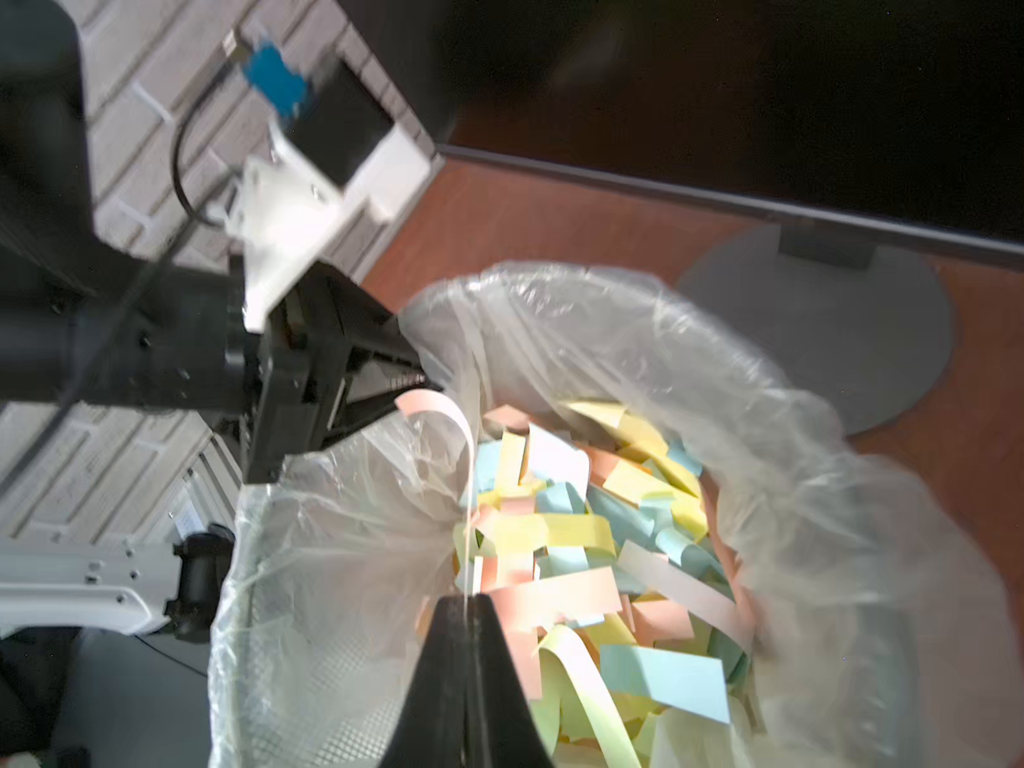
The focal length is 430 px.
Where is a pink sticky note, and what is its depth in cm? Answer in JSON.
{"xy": [660, 617], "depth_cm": 22.1}
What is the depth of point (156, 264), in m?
0.152
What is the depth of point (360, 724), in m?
0.201
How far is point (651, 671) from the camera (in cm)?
19.3
